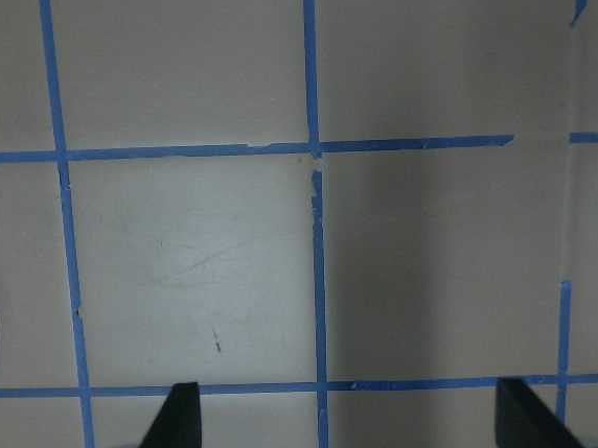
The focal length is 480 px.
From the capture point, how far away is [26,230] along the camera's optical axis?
475 millimetres

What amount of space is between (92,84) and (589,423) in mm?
593

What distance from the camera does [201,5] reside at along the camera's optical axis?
1.435 ft

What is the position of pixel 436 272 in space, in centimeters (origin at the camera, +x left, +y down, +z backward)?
(-13.4, 4.7, -47.0)

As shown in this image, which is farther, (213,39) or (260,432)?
(260,432)

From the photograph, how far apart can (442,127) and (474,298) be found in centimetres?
16.9

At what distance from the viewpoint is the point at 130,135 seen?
1.503 feet

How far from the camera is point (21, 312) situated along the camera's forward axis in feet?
1.605

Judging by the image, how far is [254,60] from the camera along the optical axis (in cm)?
44.4

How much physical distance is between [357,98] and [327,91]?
0.028m

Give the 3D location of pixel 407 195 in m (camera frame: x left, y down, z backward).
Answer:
(-0.103, -0.027, -0.459)

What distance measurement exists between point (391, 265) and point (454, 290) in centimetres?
6.7

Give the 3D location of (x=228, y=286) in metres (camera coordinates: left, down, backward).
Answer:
(0.069, 0.062, -0.479)

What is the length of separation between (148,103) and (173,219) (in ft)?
0.364

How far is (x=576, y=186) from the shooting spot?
1.487 ft

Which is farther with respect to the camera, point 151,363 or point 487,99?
point 151,363

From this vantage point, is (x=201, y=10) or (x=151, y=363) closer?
(x=201, y=10)

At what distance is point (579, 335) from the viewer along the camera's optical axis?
0.476 metres

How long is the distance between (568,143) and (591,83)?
5.8cm

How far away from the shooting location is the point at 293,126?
1.484ft

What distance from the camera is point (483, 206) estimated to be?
459mm
